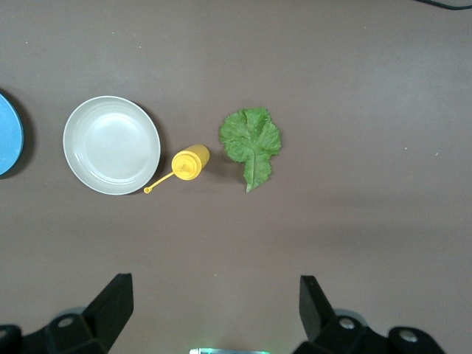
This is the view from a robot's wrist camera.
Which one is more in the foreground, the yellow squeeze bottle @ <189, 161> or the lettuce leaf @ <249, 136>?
yellow squeeze bottle
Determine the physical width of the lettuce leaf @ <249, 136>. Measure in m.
0.107
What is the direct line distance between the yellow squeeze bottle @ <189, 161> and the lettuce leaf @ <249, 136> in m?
0.170
